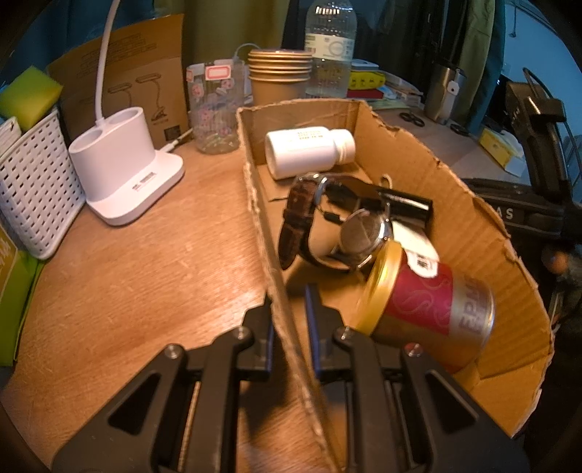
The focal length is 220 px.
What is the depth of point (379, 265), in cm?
9.3
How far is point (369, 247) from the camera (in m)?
0.13
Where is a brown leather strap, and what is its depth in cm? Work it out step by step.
Position in the image: (298, 215)
Edge pixels: (288, 267), (305, 180)
Apparent size = √((305 − 288)² + (267 − 180)²) = 89 px
True size ≈ 4.6 cm
Depth = focal length × true size ÷ apparent size = 220 × 4.6 ÷ 89 = 11.4 cm
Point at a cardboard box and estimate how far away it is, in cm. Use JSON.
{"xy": [469, 237], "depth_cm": 10.7}
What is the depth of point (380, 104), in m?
0.40
